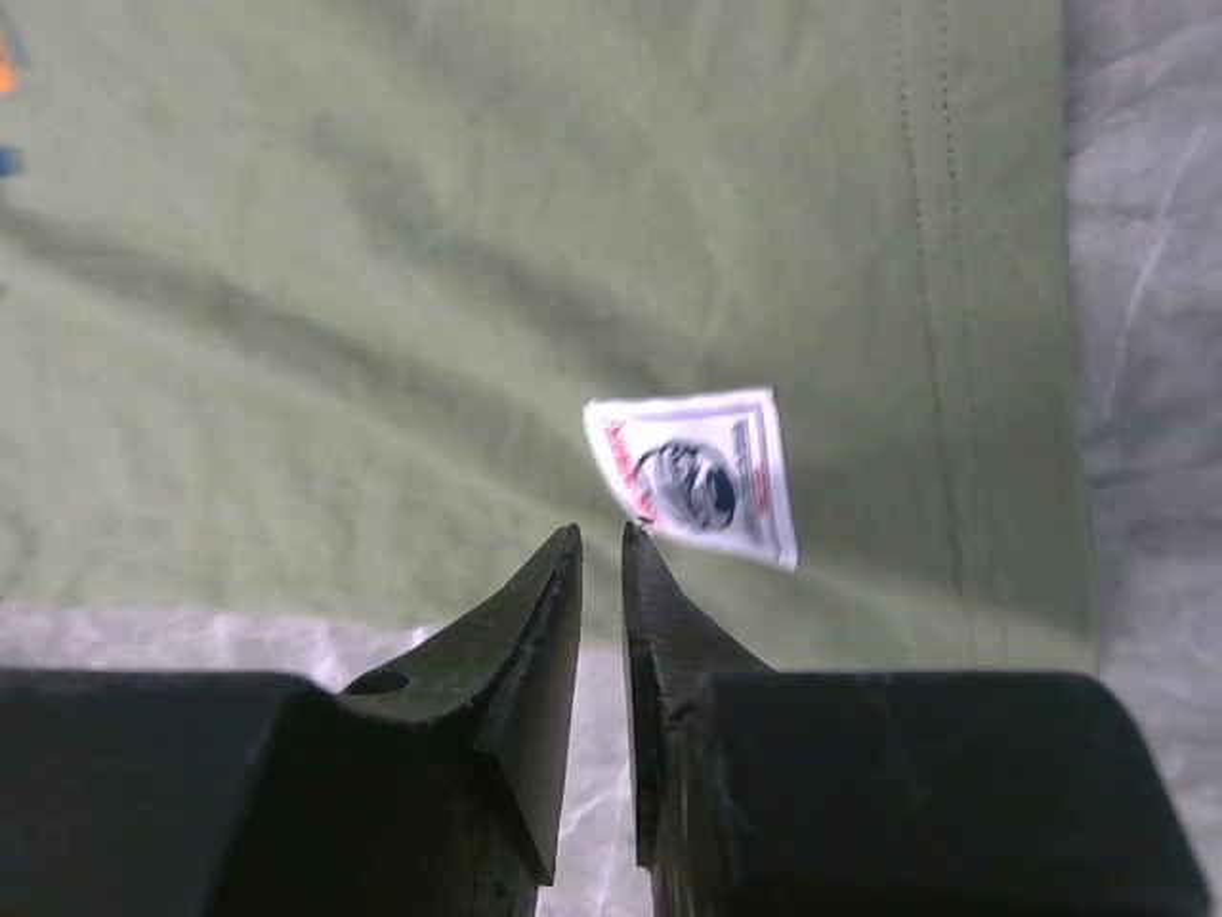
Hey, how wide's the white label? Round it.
Side to side, the width of the white label is about 4 cm.
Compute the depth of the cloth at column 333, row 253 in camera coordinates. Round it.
The depth of the cloth at column 333, row 253 is 19 cm.
